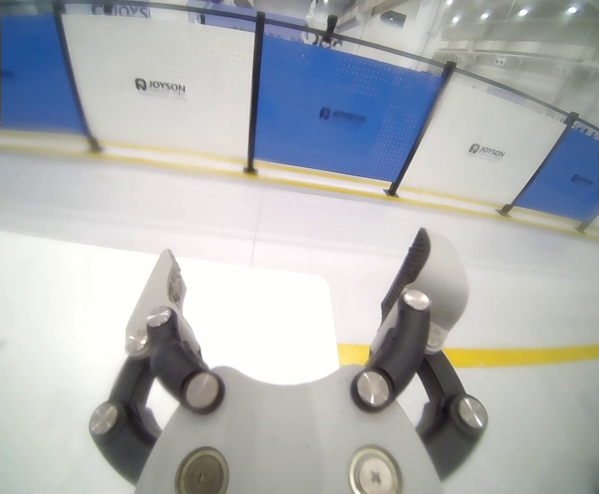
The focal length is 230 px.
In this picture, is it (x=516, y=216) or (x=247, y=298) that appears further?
(x=516, y=216)

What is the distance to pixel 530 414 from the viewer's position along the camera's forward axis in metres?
0.942

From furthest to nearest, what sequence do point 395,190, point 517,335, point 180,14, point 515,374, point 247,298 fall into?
1. point 395,190
2. point 180,14
3. point 517,335
4. point 515,374
5. point 247,298

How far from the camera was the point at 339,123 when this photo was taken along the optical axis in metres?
1.884

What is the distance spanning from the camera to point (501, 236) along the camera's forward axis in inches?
78.18

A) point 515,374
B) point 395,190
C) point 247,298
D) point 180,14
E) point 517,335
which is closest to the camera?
point 247,298

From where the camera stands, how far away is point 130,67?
1585 mm

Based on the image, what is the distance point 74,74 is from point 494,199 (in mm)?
4112

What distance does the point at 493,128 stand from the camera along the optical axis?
1909 mm

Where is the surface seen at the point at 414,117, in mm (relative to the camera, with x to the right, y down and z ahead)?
(984, -1021, 1856)

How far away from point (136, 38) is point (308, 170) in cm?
163.1

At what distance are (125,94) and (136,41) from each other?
16.05 inches

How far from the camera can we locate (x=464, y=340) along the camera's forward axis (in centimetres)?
116.7

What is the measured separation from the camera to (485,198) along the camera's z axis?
2.381 metres

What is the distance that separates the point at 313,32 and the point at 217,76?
0.763 m

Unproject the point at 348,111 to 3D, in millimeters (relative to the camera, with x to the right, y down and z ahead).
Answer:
(416, -1048, 1826)

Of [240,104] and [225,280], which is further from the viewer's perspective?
[240,104]

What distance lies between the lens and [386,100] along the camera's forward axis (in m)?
1.774

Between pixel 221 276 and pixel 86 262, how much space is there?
0.262 meters

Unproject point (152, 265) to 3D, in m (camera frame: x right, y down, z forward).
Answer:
(-0.291, 0.054, 0.441)

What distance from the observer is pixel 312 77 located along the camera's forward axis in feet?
5.487

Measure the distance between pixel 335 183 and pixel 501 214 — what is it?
191.7 cm

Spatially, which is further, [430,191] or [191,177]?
[430,191]
